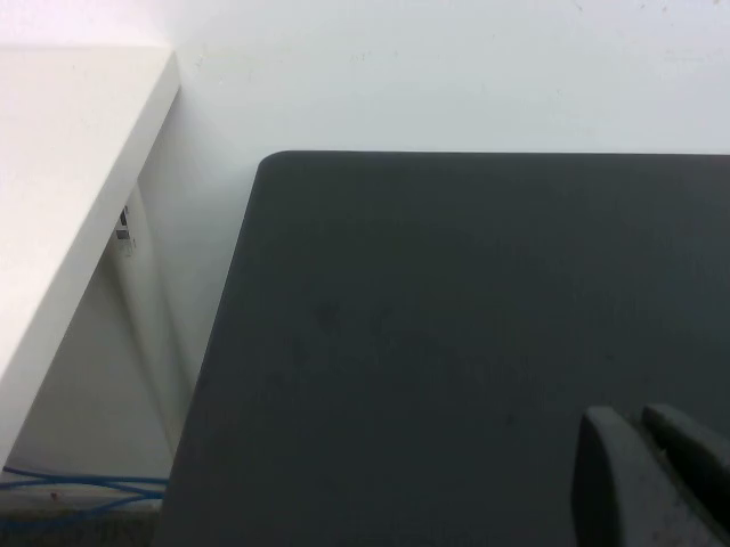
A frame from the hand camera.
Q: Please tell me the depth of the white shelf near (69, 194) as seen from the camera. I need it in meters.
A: 0.450 meters
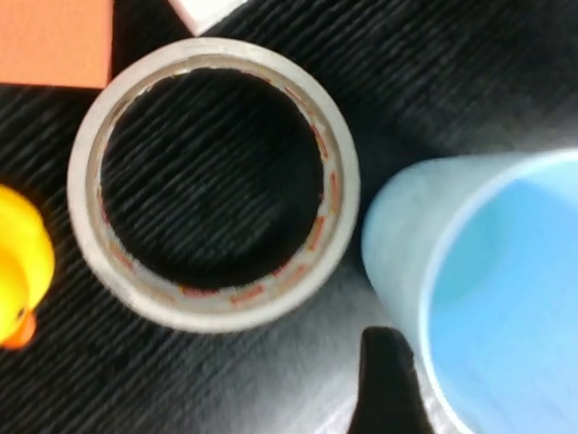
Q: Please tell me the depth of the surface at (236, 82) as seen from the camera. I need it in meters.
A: 0.220 meters
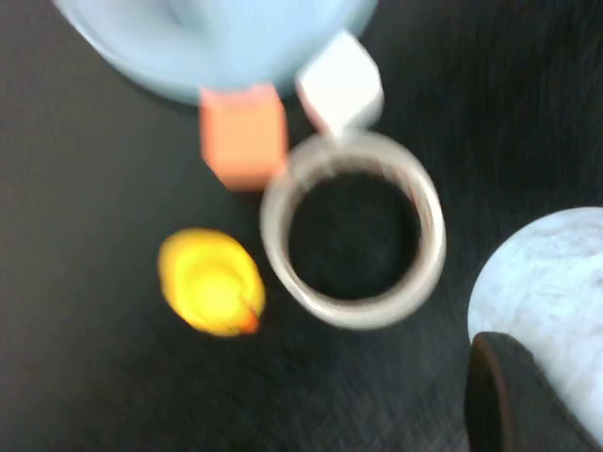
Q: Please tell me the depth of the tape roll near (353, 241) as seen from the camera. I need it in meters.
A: 0.320 meters
